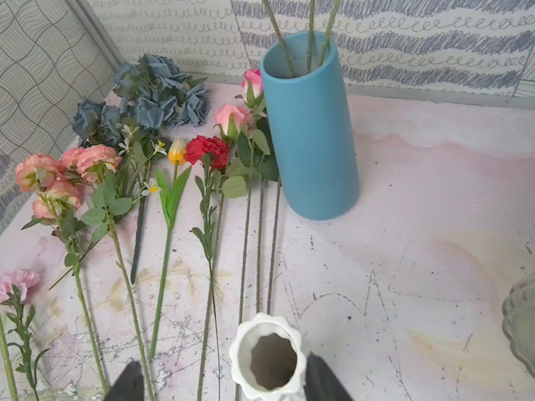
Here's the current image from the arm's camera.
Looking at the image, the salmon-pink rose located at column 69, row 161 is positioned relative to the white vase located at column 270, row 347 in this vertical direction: up.
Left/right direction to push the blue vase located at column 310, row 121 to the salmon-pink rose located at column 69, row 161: left.
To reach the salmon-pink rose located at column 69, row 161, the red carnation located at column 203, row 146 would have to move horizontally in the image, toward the left.
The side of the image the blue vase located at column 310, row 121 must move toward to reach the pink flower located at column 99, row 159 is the left.
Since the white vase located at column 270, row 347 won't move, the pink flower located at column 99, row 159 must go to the right in the image to meet it.
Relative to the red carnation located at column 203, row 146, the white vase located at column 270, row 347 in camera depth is closer.
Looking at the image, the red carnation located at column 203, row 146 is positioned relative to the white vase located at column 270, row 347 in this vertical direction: up.
